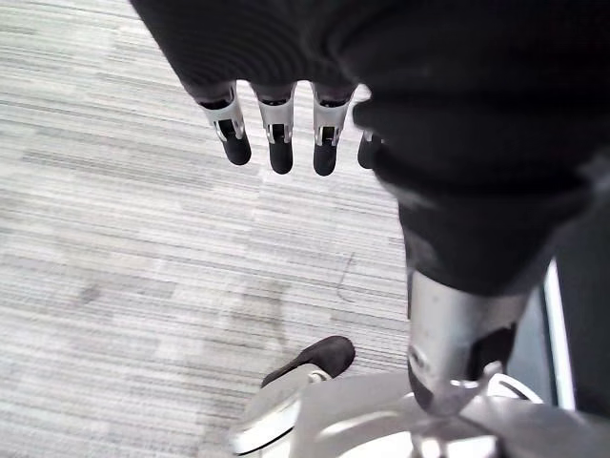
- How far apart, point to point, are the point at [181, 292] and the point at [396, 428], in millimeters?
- 508 mm
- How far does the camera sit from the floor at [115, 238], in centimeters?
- 58.5 cm
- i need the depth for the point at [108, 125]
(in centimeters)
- 67.1 cm
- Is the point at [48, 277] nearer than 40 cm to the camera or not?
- no
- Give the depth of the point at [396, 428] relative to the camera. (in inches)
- 5.9 in
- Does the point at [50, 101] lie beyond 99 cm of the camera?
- no
